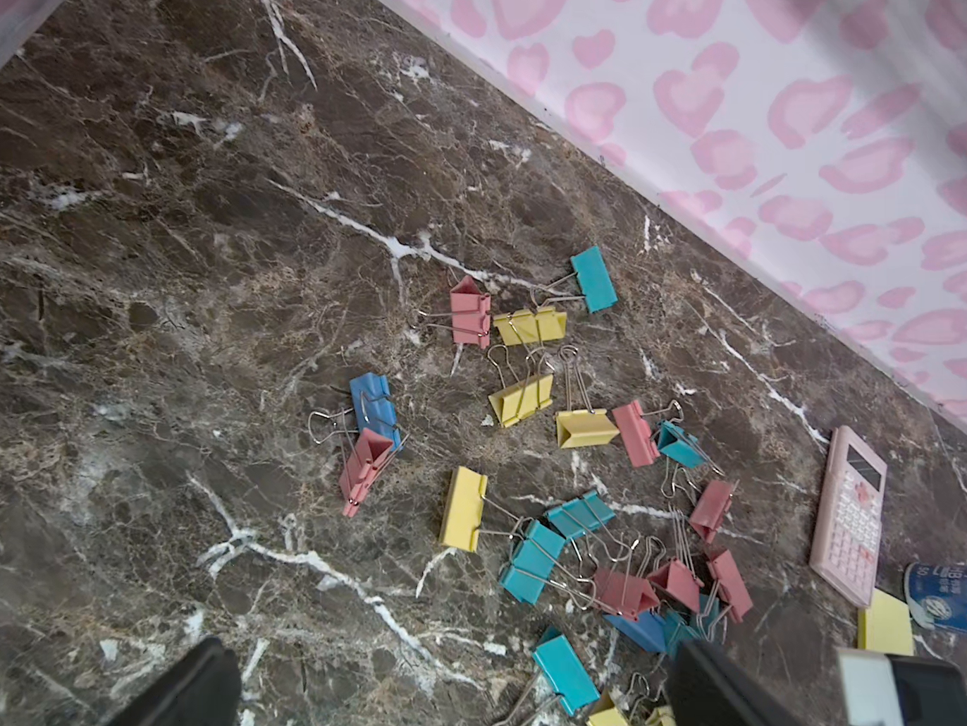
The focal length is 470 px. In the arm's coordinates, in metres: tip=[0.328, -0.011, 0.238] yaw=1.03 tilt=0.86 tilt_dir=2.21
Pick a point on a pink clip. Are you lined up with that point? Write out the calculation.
Pink clip: pixel (373, 453)
Going straight down, the gripper lands at: (305, 589)
Gap right in the picture ≈ 0.027 m
Gap up in the picture ≈ 0.073 m
Picture right, in the arm's axes = (cos(yaw), sin(yaw)) = (cos(1.03), sin(1.03)) = (0.515, 0.857)
Picture up, in the arm's axes = (-sin(yaw), cos(yaw)) = (-0.857, 0.515)
Move = gap right × picture right + gap up × picture up = 0.027 × (0.515, 0.857) + 0.073 × (-0.857, 0.515) = (-0.049, 0.061) m
Goal = tip + move = (0.328, -0.011) + (-0.049, 0.061) = (0.279, 0.050) m
Length of the move = √((-0.049)² + 0.061²) = 0.078 m
Lined up (within 0.02 m)? 0.078 ≥ 0.02, so no
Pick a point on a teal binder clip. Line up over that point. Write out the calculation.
Teal binder clip: pixel (556, 655)
Going straight down, the gripper lands at: (305, 589)
Gap right in the picture ≈ 0.176 m
Gap up in the picture ≈ -0.046 m
Picture right, in the arm's axes = (cos(yaw), sin(yaw)) = (cos(1.03), sin(1.03)) = (0.515, 0.857)
Picture up, in the arm's axes = (-sin(yaw), cos(yaw)) = (-0.857, 0.515)
Move = gap right × picture right + gap up × picture up = 0.176 × (0.515, 0.857) + (-0.046) × (-0.857, 0.515) = (0.130, 0.127) m
Goal = tip + move = (0.328, -0.011) + (0.130, 0.127) = (0.458, 0.116) m
Length of the move = √(0.130² + 0.127²) = 0.182 m
Lined up before moving (within 0.02 m)? 0.182 ≥ 0.02, so no
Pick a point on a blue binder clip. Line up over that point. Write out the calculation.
Blue binder clip: pixel (579, 514)
Going straight down, the gripper lands at: (305, 589)
Gap right in the picture ≈ 0.202 m
Gap up in the picture ≈ 0.047 m
Picture right, in the arm's axes = (cos(yaw), sin(yaw)) = (cos(1.03), sin(1.03)) = (0.515, 0.857)
Picture up, in the arm's axes = (-sin(yaw), cos(yaw)) = (-0.857, 0.515)
Move = gap right × picture right + gap up × picture up = 0.202 × (0.515, 0.857) + 0.047 × (-0.857, 0.515) = (0.064, 0.197) m
Goal = tip + move = (0.328, -0.011) + (0.064, 0.197) = (0.392, 0.186) m
Length of the move = √(0.064² + 0.197²) = 0.207 m
Lined up before moving (within 0.02 m)? 0.207 ≥ 0.02, so no
